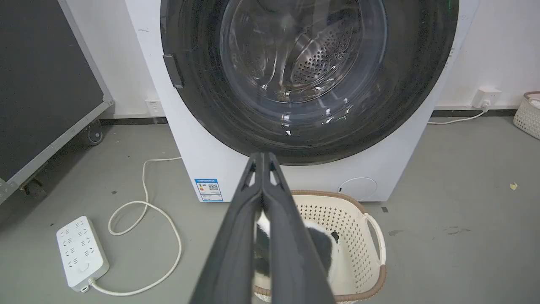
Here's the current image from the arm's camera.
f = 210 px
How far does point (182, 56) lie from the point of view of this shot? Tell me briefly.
Approximately 14.4 inches.
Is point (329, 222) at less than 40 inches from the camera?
Yes.
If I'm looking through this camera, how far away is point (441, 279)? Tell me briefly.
Roughly 19.3 inches.
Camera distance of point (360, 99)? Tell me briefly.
16.2 inches from the camera.
